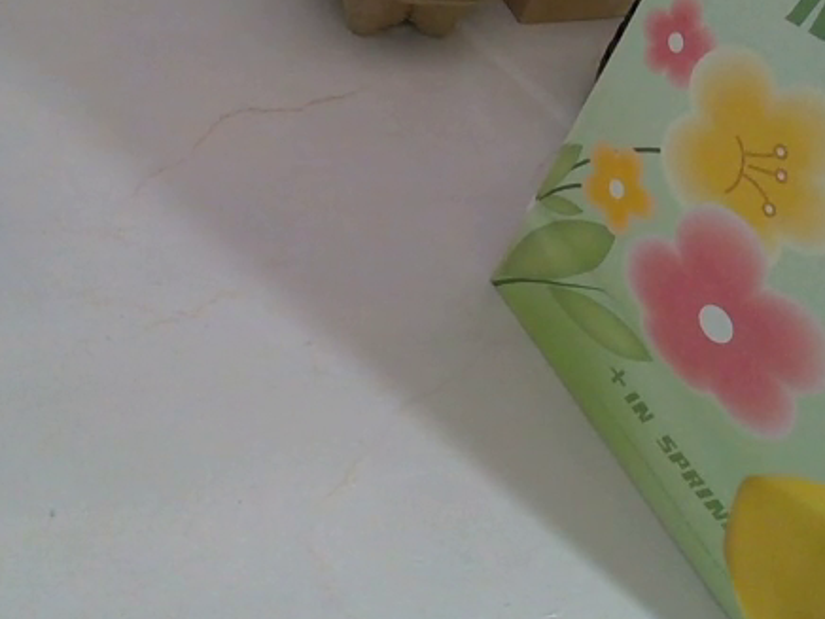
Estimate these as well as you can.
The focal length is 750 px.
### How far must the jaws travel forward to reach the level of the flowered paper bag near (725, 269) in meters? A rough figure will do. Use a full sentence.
Depth-wise, along the approach, the flowered paper bag near (725, 269) lies in front of the fingers by 0.12 m.

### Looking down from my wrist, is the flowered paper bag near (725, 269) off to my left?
no

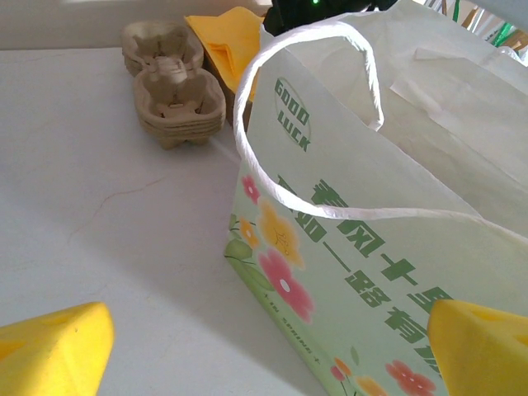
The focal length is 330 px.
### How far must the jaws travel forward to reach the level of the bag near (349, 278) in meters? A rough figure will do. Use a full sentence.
Depth-wise, along the approach, the bag near (349, 278) lies in front of the fingers by 0.07 m.

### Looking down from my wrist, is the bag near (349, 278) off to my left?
no

